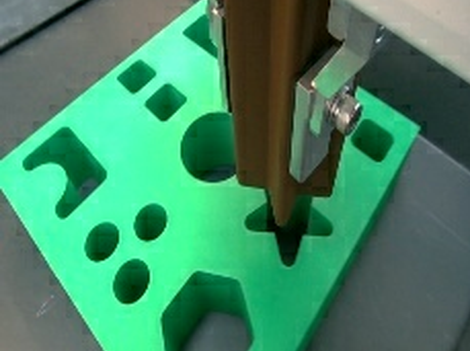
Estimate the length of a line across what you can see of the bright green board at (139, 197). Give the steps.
True span ≈ 23.6 cm
Endpoints: (31, 137), (327, 302)
Span in pixels = √((327 - 31)² + (302 - 137)²) = 339 px
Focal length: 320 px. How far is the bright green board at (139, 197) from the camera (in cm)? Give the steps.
Distance = focal length × true span / span in pixels = 320 × 23.6 / 339 = 22.3 cm
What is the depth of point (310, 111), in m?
0.12
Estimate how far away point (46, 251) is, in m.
0.20
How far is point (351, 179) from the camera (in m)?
0.22
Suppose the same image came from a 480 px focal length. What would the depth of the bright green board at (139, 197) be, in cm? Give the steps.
Distance = focal length × true span / span in pixels = 480 × 23.6 / 339 = 33.4 cm
